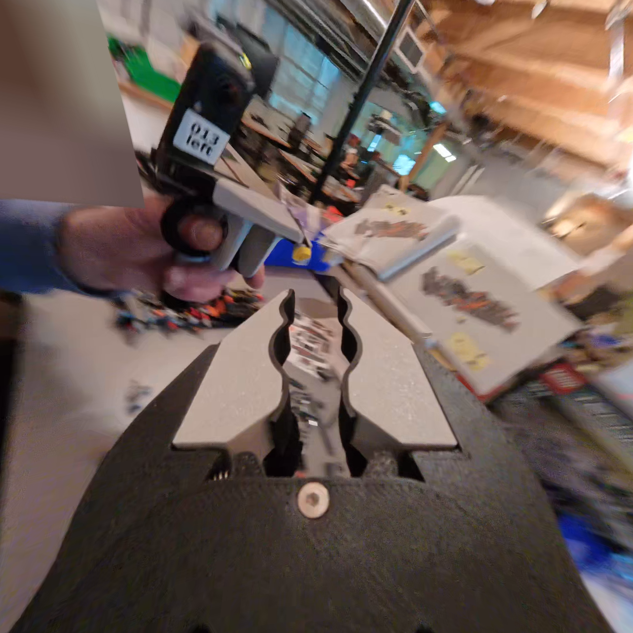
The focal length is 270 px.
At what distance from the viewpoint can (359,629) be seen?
36 millimetres

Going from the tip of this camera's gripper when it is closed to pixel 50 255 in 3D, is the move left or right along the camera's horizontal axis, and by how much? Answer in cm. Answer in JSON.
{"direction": "left", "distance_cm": 22.0}

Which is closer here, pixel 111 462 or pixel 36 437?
pixel 111 462

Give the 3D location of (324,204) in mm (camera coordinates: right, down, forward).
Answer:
(83, -1104, 2611)

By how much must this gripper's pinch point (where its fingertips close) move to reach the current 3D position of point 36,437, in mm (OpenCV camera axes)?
(-265, 129, 99)

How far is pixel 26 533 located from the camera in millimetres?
208

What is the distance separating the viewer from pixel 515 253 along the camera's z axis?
19.71 inches

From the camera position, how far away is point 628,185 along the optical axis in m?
4.54

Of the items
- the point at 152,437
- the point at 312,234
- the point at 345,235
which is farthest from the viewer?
the point at 312,234

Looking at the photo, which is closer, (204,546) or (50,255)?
(204,546)

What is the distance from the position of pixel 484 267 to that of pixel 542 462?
0.34 meters

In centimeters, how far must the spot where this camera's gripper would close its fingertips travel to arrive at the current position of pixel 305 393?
32.6

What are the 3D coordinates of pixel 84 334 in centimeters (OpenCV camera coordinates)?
(-30.0, 2.4, 34.3)

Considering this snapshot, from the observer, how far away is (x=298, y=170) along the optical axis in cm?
302.3

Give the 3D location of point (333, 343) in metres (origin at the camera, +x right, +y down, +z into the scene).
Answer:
(0.039, 0.059, 0.595)

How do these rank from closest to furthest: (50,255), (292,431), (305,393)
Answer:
(50,255) → (292,431) → (305,393)

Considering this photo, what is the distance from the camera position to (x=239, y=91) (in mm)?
213

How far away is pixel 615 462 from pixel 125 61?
2.49 meters

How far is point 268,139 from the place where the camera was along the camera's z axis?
158.67 inches

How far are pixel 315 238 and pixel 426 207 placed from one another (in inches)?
12.21

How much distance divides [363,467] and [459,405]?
374 mm

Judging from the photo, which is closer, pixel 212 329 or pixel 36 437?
pixel 36 437

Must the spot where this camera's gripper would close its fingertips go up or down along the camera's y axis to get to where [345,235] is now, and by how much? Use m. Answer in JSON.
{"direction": "up", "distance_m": 0.166}

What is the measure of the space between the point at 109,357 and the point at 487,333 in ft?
1.79

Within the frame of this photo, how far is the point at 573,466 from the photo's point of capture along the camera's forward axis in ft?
1.38

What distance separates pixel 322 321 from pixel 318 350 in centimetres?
10.4

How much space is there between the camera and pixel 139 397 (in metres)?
0.32
